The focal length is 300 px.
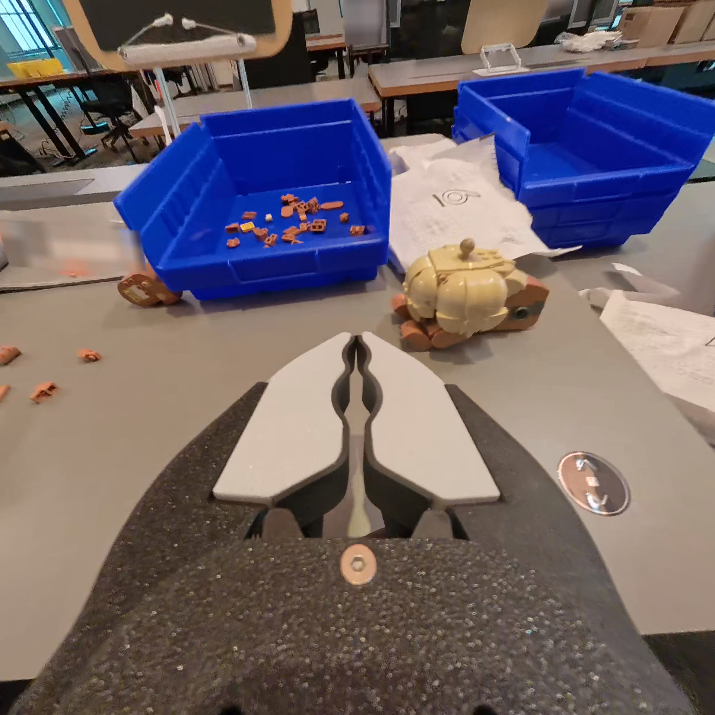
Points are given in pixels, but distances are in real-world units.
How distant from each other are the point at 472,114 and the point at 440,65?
1.713 metres

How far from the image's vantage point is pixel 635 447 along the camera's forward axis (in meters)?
0.180

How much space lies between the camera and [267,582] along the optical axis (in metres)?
0.047

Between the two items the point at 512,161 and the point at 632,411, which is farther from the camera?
the point at 512,161

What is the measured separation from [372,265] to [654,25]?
2467 mm

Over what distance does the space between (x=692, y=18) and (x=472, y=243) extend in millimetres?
2565

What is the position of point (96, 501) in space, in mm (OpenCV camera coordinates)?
(-160, 88, 183)

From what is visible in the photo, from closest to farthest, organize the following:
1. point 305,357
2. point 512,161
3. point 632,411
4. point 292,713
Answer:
point 292,713
point 305,357
point 632,411
point 512,161

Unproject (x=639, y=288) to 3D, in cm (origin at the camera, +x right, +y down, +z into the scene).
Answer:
(34.4, -8.4, 36.5)

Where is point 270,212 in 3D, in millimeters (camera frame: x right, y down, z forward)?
(-123, -204, 423)

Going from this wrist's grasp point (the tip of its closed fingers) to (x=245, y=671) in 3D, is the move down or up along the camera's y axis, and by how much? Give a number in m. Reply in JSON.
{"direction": "down", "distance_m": 0.050}

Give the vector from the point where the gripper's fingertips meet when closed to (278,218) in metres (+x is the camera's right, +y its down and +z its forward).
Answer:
(-0.108, -0.181, 0.266)

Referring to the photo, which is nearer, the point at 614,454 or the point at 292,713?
the point at 292,713

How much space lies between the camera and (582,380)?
21.2cm

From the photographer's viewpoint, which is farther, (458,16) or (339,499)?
(458,16)

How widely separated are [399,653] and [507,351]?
227 millimetres

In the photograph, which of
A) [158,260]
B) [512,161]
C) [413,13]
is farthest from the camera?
[413,13]

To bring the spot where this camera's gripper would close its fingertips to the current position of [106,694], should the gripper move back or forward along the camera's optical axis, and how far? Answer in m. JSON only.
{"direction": "back", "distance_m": 0.107}

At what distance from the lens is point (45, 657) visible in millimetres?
139

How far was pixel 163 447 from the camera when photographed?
0.669 feet

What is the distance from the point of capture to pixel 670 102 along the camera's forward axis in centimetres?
36.8

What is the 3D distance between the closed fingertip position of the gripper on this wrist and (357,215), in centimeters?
30.6

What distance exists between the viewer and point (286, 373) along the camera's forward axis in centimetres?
9.9

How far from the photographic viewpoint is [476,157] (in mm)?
382

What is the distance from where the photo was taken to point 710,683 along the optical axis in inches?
5.20

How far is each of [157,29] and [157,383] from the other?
578mm

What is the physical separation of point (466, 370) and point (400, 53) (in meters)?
2.836
